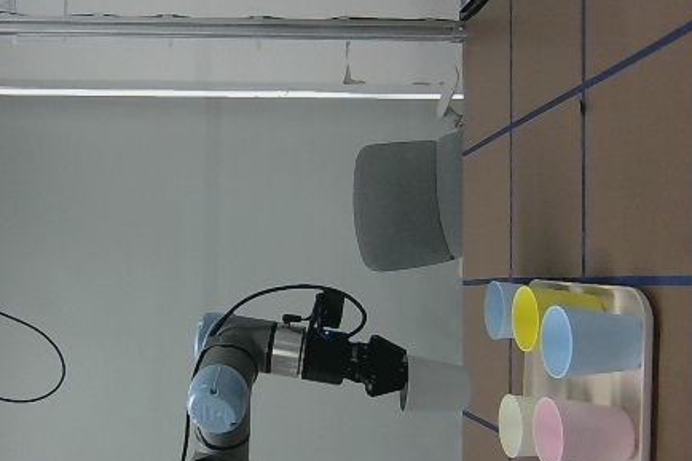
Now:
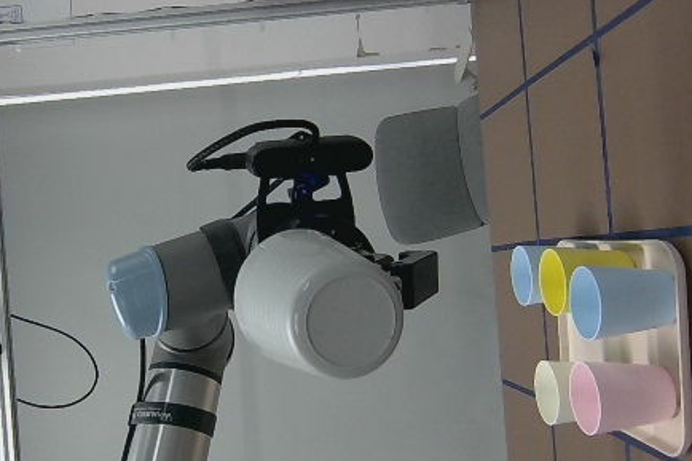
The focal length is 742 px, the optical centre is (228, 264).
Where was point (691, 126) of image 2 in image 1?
[670, 182]
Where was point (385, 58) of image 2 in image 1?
[370, 87]
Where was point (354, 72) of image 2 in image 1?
[339, 98]
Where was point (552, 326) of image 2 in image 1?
[518, 361]
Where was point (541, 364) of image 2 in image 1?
[507, 397]
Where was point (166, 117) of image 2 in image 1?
[151, 123]
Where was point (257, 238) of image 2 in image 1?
moved
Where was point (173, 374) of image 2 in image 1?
moved
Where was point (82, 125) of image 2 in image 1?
[66, 122]
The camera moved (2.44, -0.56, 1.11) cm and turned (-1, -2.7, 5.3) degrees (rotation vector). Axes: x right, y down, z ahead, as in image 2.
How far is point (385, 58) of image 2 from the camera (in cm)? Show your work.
Match in image 1: (370, 87)
Lens distortion: small
Corrected for the turn = (370, 87) rotated by (1, 2.7, -5.3) degrees = (389, 57)
Disparity in x = 389 - 385 = 4 px, too small to triangulate
Depth ≈ 259.7 cm
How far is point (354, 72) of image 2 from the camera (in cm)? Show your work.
Match in image 1: (339, 98)
Lens distortion: small
Corrected for the turn = (339, 98) rotated by (1, 2.7, -5.3) degrees = (359, 72)
Disparity in x = 359 - 354 = 5 px, too small to triangulate
Depth ≈ 262.3 cm
